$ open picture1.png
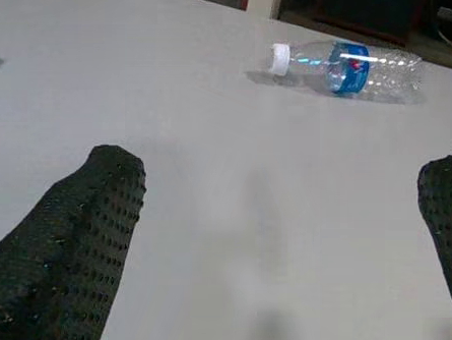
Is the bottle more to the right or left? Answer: right
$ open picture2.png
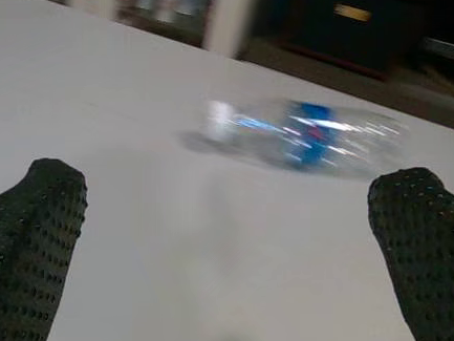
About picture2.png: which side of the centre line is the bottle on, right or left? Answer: right
